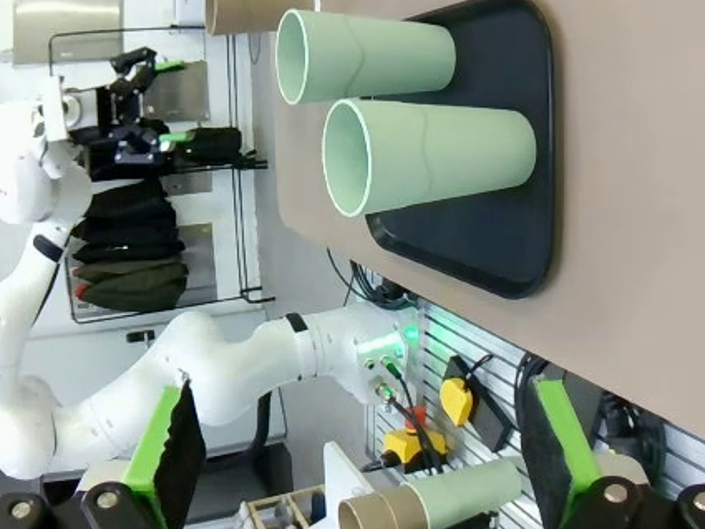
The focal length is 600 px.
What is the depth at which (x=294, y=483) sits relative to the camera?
456.7cm

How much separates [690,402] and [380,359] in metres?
0.666

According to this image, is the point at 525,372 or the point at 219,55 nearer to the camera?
the point at 525,372

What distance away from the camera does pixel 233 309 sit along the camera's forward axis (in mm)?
4180

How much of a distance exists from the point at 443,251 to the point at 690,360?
31.1 centimetres

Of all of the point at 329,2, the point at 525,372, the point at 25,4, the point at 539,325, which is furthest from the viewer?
the point at 25,4

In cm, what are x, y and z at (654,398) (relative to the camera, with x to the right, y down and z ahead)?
(21.7, 9.9, 39.1)

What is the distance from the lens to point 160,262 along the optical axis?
12.331 feet

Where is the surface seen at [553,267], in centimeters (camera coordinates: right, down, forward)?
(16.5, 0.4, 47.9)

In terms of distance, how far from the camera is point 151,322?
4038 millimetres

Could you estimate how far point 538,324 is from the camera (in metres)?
0.506

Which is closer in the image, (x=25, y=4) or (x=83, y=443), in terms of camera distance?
(x=83, y=443)

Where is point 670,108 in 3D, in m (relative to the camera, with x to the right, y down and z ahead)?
(0.207, -0.098, 0.344)

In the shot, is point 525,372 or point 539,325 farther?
point 525,372

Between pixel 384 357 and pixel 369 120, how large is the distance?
64.7cm

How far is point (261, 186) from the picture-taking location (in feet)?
13.206

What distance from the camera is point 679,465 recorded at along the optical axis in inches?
20.77

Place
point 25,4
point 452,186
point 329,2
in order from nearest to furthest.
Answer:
point 452,186
point 329,2
point 25,4

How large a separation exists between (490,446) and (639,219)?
0.532 m

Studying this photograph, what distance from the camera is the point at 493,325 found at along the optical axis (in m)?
0.566

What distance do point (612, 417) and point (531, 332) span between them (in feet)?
0.571

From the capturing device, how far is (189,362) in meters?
0.872

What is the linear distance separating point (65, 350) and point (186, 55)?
2.226 metres
